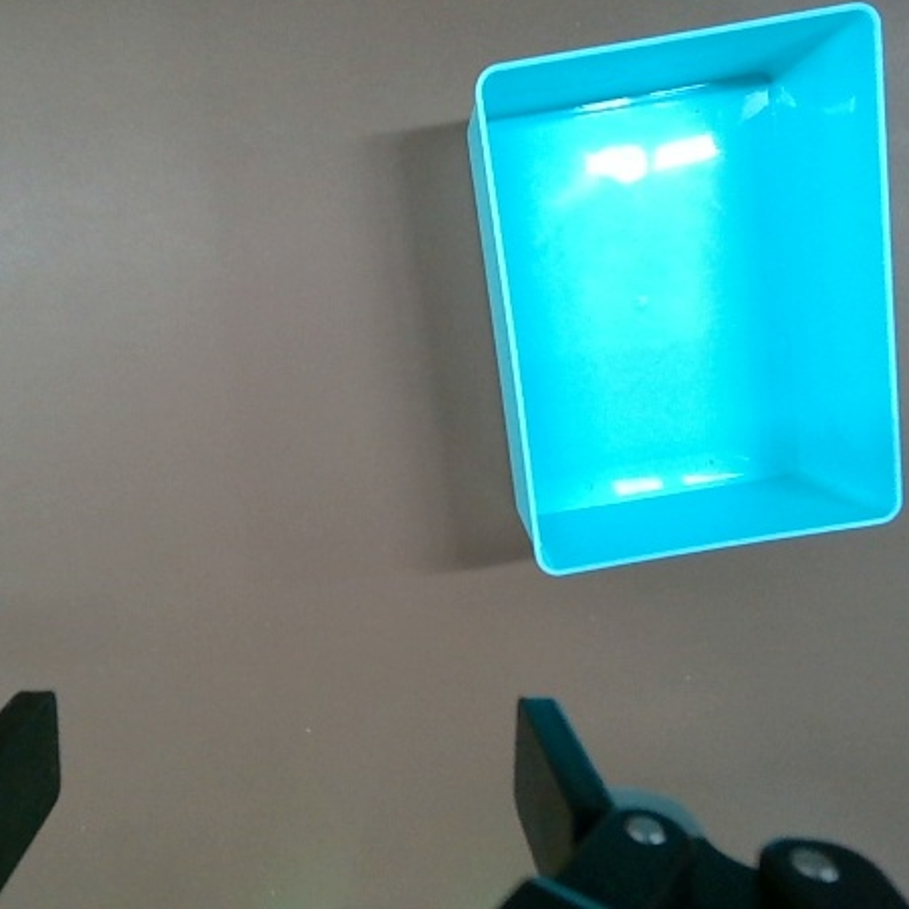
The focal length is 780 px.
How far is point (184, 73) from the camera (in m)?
0.56
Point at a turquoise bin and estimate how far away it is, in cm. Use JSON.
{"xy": [684, 188], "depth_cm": 57.6}
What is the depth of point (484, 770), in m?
0.65
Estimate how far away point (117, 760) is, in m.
0.65
